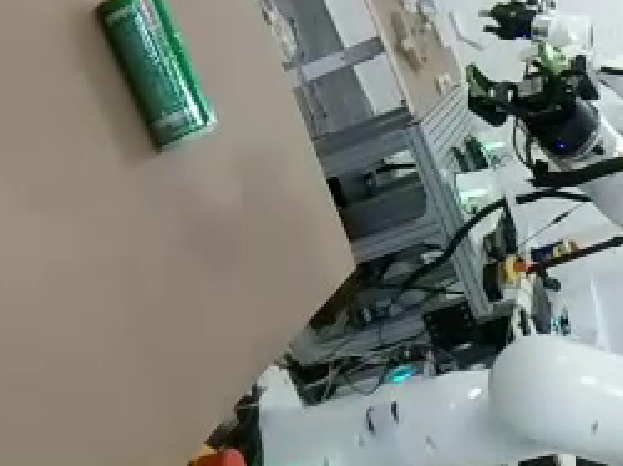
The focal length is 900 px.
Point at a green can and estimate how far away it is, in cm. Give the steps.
Pixel: (140, 31)
Edge pixels: (128, 78), (185, 52)
Size in pixels = sqrt((185 - 128)^2 + (78 - 52)^2) = 63 px
Real size: about 5.0 cm
Distance from the camera = focal length * real size / size in pixels = 900 * 5.0 / 63 = 71.4 cm
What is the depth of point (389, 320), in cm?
289.2
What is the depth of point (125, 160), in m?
0.669
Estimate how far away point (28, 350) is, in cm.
51.5
